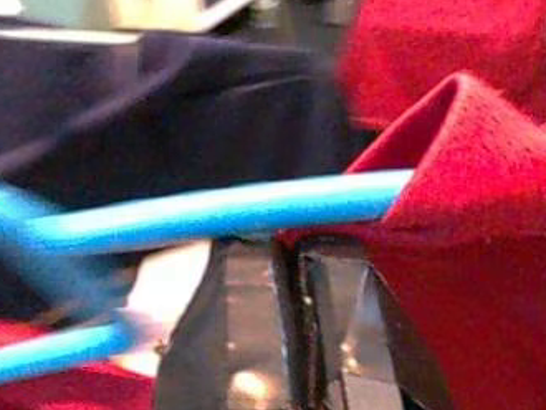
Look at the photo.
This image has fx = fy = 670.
Prompt: how far the spot at 209,374 from the spot at 262,359
(Unit: millimetres)
Response: Somewhere around 6mm.

Prompt: What's the depth to the spot at 209,374? (Unit: millimetres)
Response: Depth: 73mm.

Prompt: Of the two, the spot at 308,88 and the spot at 435,257, which is closest to the camera?
Response: The spot at 435,257 is closest.

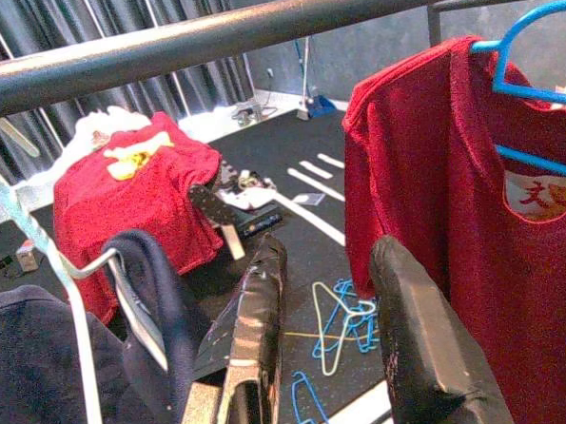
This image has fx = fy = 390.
Prompt: how far the spot at 437,418 from the spot at 101,67
(Unit: millimetres)
Response: Somewhere around 179mm.

Prompt: What's the depth to the spot at 496,282? (Unit: millimetres)
Response: Depth: 346mm.

Prompt: Of the two, the spot at 437,418 and the spot at 384,214, which is closest to the camera?
Response: The spot at 437,418 is closest.

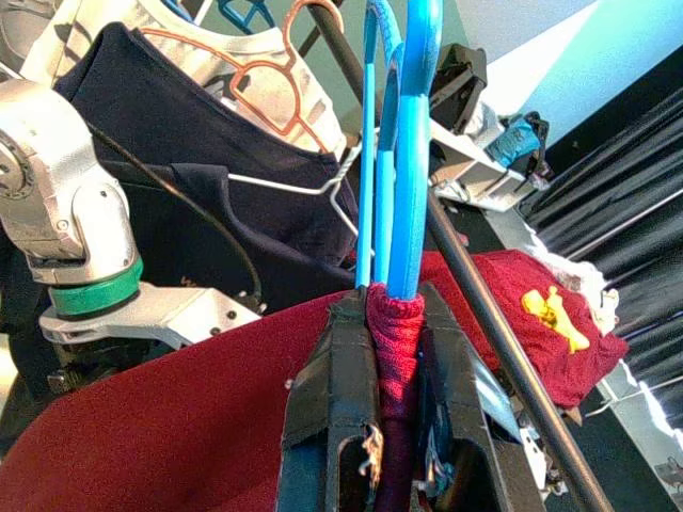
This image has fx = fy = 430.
Prompt: how far the spot at 260,58 from the spot at 155,291
(Unit: millimetres)
Response: Somewhere around 281mm.

Prompt: What's the depth to the spot at 455,350? (Unit: millimetres)
Response: Depth: 74mm.

Prompt: Of the two, the spot at 316,412 and the spot at 133,328, which is closest to the camera?
Response: The spot at 316,412 is closest.

